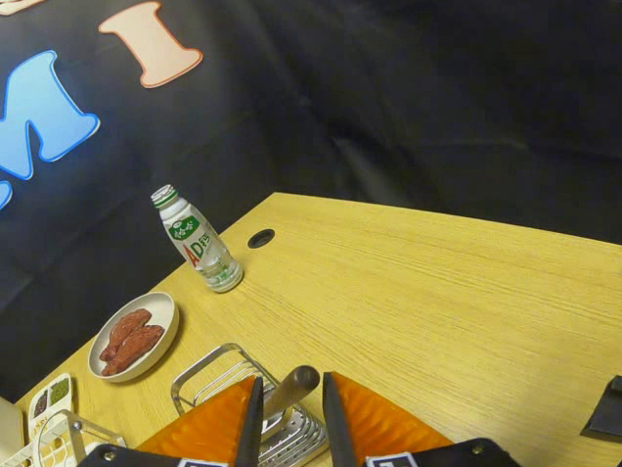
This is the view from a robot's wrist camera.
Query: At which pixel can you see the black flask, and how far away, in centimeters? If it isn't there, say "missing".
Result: missing
Query: Point to the wooden bench. If it isn't there, say "missing".
Result: <438, 308>
Query: Give a pixel on a small white tray, and its distance along the optical axis in centimeters. If it isn't there, say "missing".
Result: <52, 396>, 35.5 cm
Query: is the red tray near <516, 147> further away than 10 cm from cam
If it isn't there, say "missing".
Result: missing
Query: Which is the closer of the two, pixel <552, 352> or pixel <216, 343>?
Result: pixel <552, 352>
